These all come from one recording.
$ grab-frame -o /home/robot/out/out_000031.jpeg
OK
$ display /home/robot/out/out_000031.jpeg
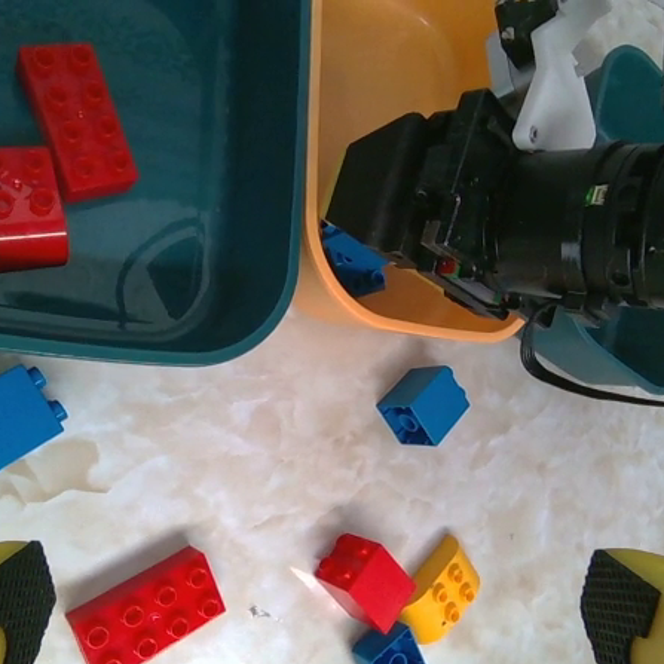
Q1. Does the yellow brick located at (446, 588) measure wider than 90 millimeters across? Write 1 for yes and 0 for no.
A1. 0

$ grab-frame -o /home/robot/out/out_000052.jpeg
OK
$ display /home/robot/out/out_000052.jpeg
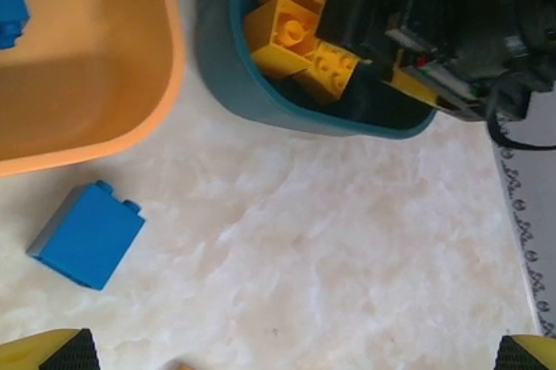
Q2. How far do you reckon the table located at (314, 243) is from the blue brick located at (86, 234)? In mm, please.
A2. About 161 millimeters apart.

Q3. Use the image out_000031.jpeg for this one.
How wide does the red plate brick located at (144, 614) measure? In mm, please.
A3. About 34 millimeters, judging by the image.

